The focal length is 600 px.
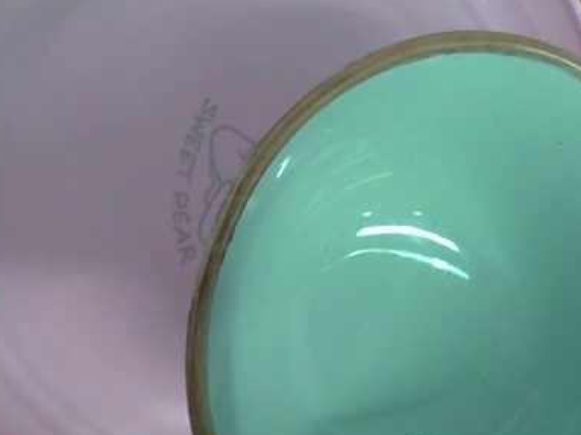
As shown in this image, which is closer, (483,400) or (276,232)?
(276,232)

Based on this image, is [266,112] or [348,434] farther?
[266,112]

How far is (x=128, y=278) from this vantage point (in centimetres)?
15.2

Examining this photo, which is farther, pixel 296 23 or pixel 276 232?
pixel 296 23

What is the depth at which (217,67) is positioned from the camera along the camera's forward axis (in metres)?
0.166

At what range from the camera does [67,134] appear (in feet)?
0.484

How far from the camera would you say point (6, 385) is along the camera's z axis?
0.428 ft

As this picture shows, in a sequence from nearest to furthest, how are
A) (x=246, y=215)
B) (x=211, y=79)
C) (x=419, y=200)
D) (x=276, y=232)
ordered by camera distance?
(x=246, y=215) → (x=276, y=232) → (x=419, y=200) → (x=211, y=79)

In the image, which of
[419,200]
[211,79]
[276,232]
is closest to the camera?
[276,232]

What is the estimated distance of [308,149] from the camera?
11.4 centimetres

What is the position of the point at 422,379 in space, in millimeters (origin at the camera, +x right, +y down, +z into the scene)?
(33, 42, 154)

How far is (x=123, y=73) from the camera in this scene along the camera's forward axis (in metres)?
0.155

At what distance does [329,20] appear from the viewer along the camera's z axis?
178 millimetres

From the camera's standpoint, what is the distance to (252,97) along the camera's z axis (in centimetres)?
16.9

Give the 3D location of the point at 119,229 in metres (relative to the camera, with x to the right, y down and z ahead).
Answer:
(-0.045, 0.003, 0.152)

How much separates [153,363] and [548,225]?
0.338 feet

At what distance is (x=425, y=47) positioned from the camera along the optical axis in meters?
0.115

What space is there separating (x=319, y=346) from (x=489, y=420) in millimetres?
48

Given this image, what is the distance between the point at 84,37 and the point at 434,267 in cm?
10.6

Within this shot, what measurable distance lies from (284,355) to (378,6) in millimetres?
107

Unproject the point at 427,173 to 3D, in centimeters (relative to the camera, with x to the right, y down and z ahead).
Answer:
(3.1, -1.0, 14.1)

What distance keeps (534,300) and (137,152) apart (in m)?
0.108
